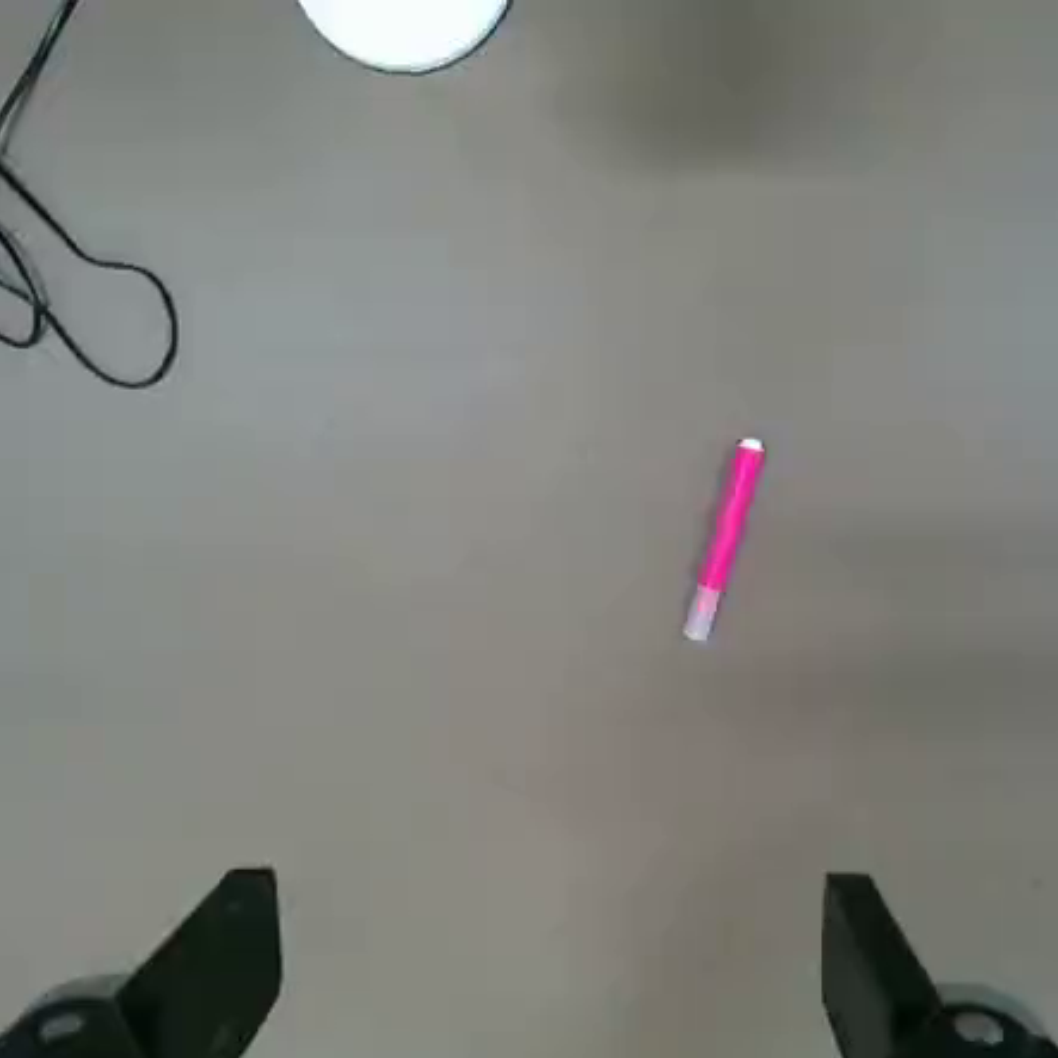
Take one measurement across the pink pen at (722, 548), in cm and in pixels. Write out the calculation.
Actual size ≈ 13.4 cm
Opposite edges: (695, 641), (754, 439)
Apparent size = √((754 - 695)² + (641 - 439)²) = 210 px
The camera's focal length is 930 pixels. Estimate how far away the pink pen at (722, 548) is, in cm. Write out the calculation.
Distance = focal length × actual size / apparent size = 930 × 13.4 / 210 = 59.3 cm
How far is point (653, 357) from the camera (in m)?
0.581
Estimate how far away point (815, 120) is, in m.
0.553
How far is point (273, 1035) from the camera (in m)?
0.672
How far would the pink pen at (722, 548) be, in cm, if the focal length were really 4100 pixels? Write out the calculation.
Distance = focal length × actual size / apparent size = 4100 × 13.4 / 210 = 261.6 cm
